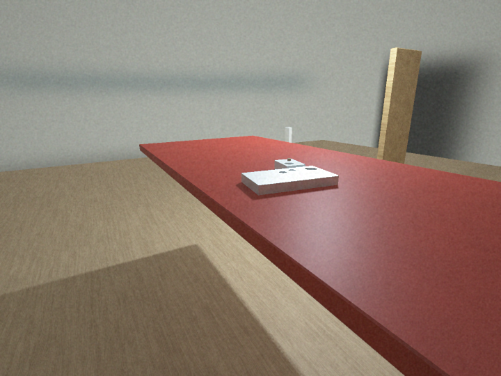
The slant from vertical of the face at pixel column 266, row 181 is 88°.
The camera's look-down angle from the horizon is 17°.
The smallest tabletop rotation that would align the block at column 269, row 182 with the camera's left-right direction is 21°.
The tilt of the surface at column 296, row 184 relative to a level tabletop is 89°.
